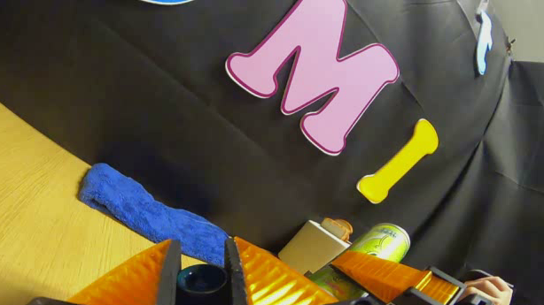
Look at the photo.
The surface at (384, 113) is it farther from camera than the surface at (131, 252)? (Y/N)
Y.
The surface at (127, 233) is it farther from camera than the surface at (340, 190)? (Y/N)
N.
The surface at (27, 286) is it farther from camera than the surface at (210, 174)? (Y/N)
N.
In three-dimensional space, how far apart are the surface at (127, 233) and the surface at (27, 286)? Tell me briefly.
Roughly 24.3 cm.
